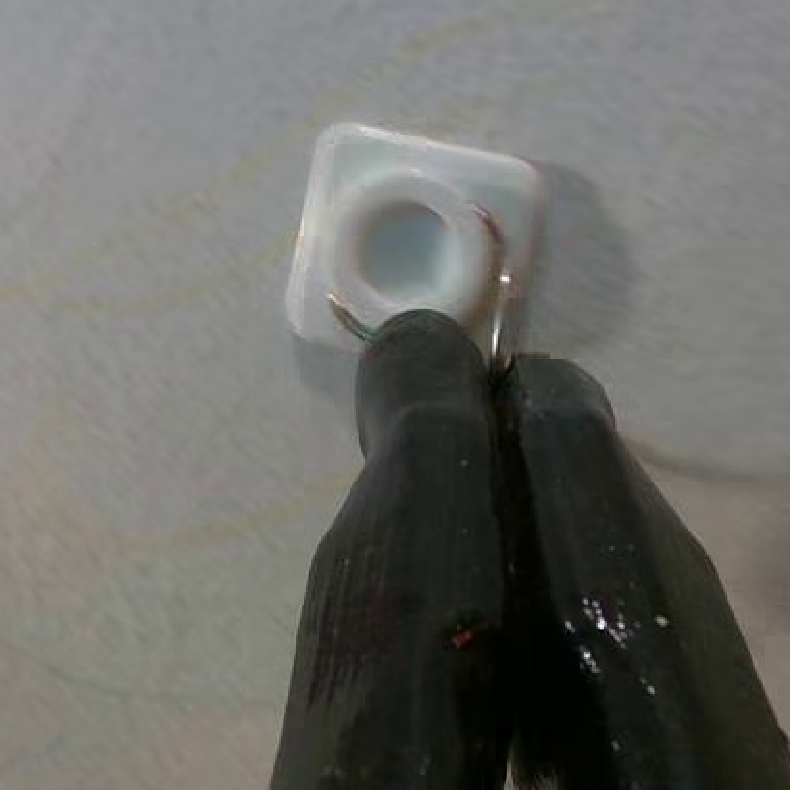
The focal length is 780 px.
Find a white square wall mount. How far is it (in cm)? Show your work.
Location: (416, 223)
Edges: (301, 226), (527, 271)
Size in the image = sqrt((527 - 301)^2 + (271 - 226)^2) = 230 px
True size: about 4.4 cm
Distance from the camera = focal length * true size / size in the image = 780 * 4.4 / 230 = 14.9 cm
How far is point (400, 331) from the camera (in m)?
0.112
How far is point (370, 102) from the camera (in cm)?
14.9
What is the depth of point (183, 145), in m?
0.157
